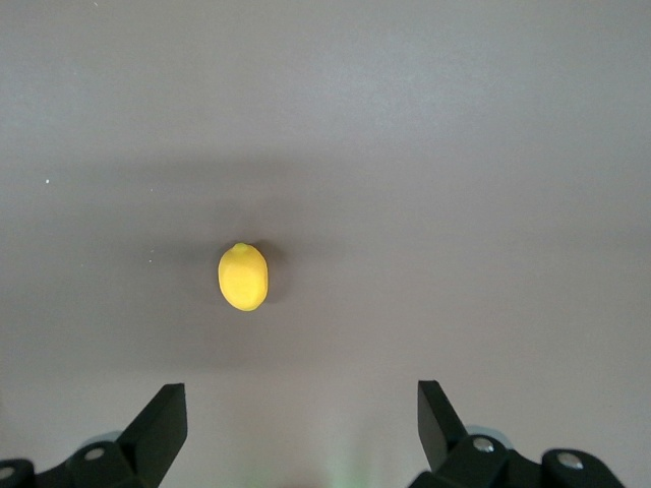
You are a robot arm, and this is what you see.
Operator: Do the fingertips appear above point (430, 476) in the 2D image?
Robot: Yes
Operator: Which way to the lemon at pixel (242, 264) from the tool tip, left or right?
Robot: Left
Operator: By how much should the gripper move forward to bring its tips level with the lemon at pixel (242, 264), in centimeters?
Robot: 32.2 centimeters
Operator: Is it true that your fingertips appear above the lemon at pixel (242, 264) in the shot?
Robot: No
